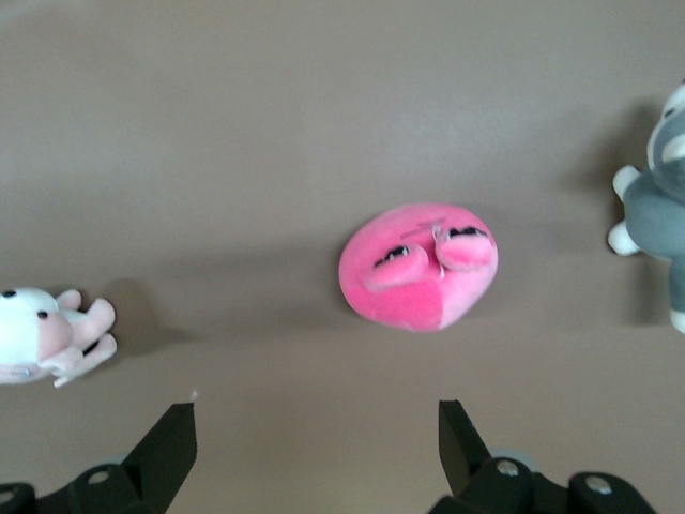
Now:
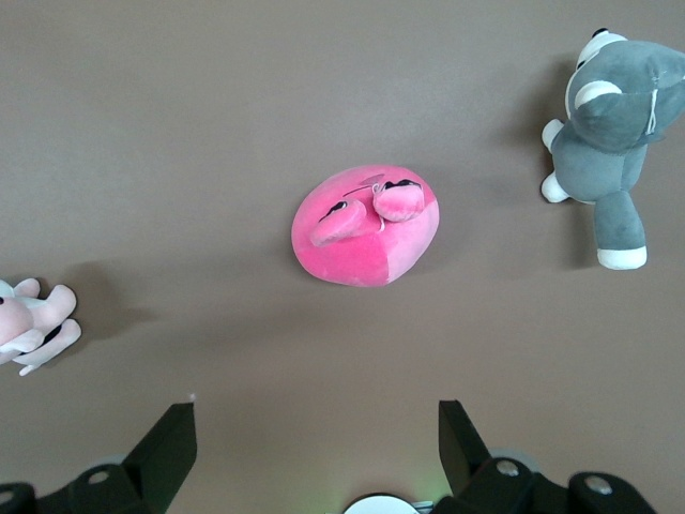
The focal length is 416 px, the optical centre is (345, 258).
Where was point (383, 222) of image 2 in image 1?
[443, 270]
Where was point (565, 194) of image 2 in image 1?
[636, 247]
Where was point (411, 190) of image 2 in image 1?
[479, 241]
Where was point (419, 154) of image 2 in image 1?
[478, 193]
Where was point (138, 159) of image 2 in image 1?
[189, 179]
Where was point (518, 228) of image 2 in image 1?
[579, 278]
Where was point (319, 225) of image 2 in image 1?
[376, 269]
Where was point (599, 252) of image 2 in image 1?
[673, 313]
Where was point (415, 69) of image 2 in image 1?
[481, 104]
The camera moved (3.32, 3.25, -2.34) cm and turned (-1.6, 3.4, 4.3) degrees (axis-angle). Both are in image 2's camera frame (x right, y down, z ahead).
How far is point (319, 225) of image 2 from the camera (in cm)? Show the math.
In image 1: (376, 269)
Lens distortion: small
Corrected for the turn = (376, 269) rotated by (1.6, -3.4, -4.3) degrees = (352, 256)
Shift in x = 352 - 319 = 33 px
Pixels from centre = 352 - 345 = 7 px
Depth = (focal length * move right - pixels from centre * move ahead) / shift = (416 * 3.32 - 7 * (-2.34)) / 33 = (1381.12 - (-16.38)) / 33 = 1397.5 / 33 = 42.3 cm
